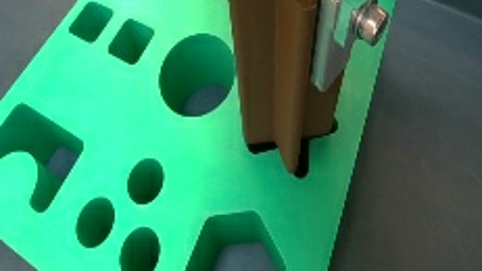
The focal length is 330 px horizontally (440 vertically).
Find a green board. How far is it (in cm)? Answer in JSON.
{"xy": [126, 201], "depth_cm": 18.2}
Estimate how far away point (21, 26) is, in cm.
31.3
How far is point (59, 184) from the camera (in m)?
0.216
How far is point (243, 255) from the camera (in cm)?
21.2
